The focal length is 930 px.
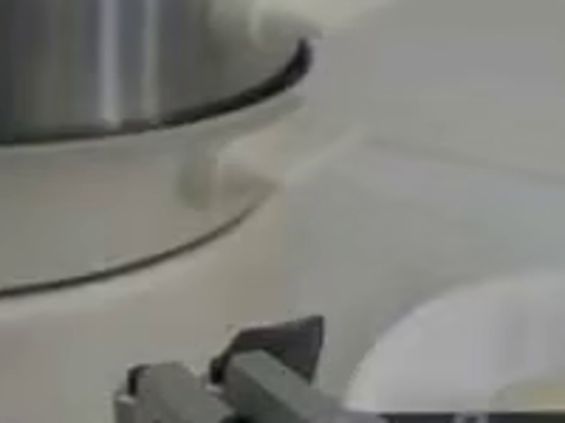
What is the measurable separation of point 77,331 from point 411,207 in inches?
14.24

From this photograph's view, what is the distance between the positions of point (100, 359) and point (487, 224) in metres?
0.369

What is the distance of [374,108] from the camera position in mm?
731

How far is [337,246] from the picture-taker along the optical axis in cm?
58.6

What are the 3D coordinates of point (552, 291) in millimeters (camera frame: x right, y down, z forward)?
(151, 46, 512)

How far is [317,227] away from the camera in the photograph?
606 mm

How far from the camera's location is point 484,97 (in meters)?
0.697

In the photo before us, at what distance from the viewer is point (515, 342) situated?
1.583 ft

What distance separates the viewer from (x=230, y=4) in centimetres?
31.4

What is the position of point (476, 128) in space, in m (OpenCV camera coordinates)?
(0.150, -0.064, 0.707)

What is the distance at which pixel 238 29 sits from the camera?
1.050 feet

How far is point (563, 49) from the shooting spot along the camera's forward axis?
66.3cm

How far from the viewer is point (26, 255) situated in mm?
310

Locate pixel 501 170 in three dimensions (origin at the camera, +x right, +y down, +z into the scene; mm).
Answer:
(170, -31, 710)
